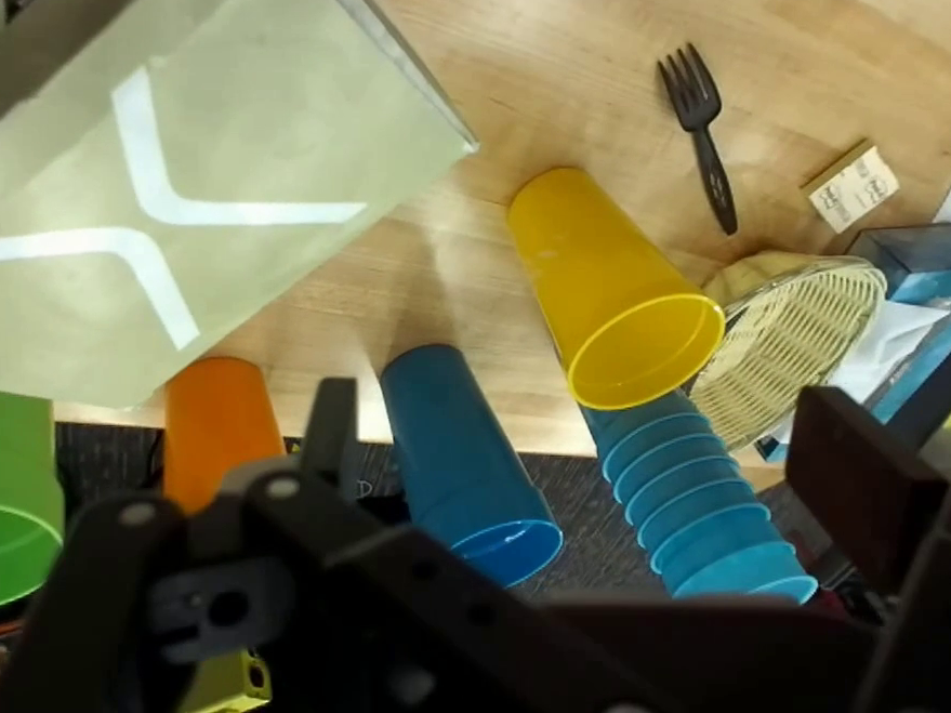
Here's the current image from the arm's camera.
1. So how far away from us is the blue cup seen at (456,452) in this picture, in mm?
Around 490mm
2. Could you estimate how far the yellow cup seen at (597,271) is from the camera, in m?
Around 0.407m
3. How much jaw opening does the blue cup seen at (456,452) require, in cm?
Around 7.4cm
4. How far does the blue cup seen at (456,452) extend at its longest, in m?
Around 0.169m
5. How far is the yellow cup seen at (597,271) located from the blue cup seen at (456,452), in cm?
Around 15.3cm
